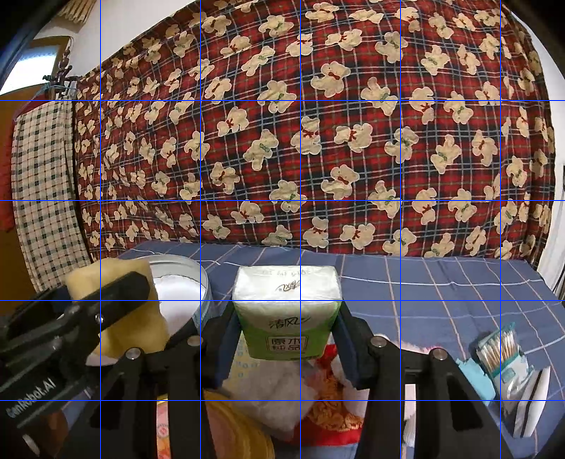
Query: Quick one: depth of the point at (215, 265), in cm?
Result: approx. 43.9 cm
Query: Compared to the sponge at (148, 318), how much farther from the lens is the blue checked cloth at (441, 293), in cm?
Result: approx. 18.7 cm
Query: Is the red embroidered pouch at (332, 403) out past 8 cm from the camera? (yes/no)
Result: yes
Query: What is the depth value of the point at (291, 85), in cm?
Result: approx. 33.0 cm
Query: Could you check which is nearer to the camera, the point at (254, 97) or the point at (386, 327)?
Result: the point at (386, 327)
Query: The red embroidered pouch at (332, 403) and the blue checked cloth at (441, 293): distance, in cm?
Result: approx. 27.8 cm
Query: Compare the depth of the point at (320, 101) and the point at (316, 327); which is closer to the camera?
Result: the point at (316, 327)
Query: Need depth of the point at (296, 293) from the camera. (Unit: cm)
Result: approx. 9.3 cm
